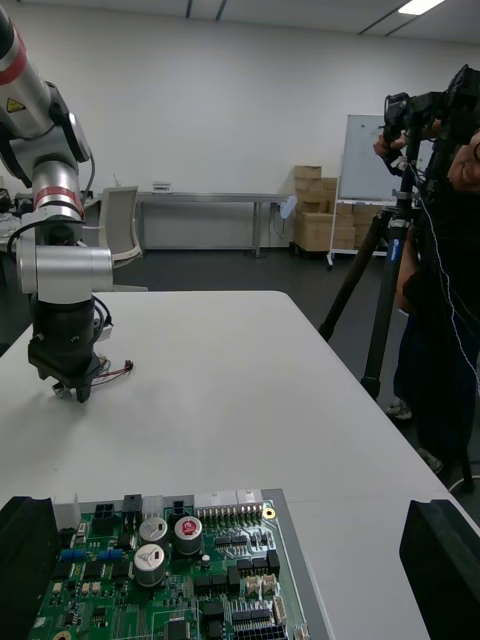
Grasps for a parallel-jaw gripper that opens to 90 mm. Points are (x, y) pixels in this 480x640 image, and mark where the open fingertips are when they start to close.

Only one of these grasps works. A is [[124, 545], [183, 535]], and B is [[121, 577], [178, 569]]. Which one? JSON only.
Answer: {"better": "B", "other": "blocked"}

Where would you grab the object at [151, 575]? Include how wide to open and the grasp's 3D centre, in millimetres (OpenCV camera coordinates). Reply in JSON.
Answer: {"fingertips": [[146, 514], [151, 610]], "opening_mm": 66, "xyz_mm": [-54, 149, 246]}

